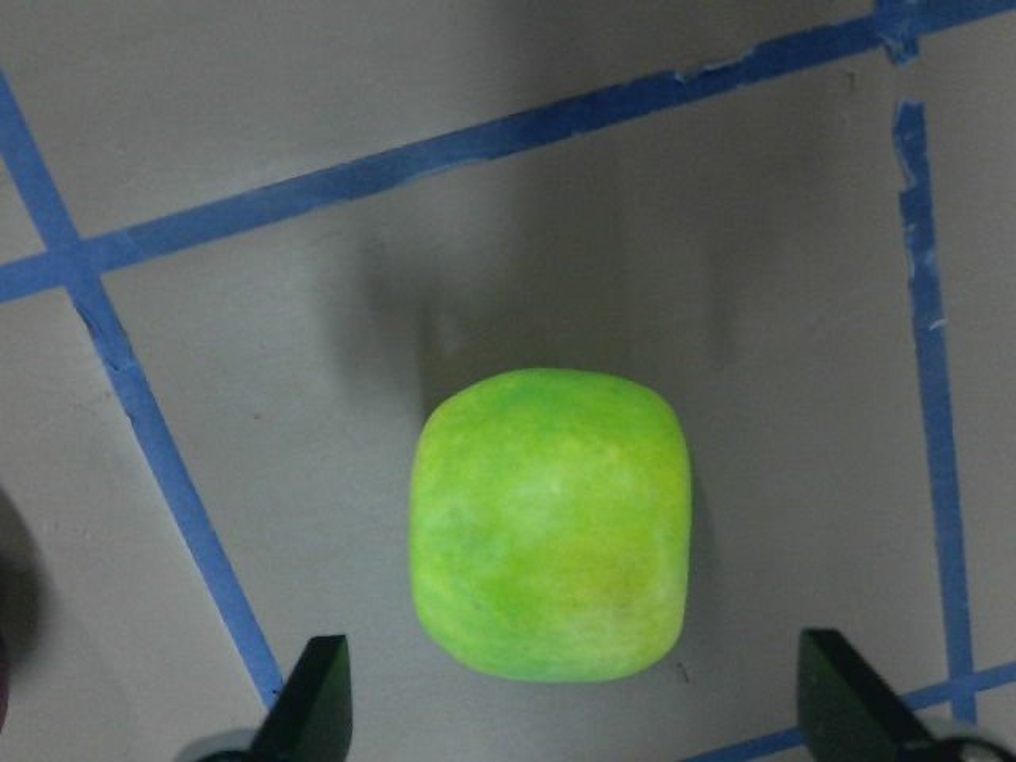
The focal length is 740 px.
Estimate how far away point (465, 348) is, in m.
0.22
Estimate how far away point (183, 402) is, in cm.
22.0
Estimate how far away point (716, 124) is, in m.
0.21
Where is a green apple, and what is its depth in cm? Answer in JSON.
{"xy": [551, 508], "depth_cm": 16.4}
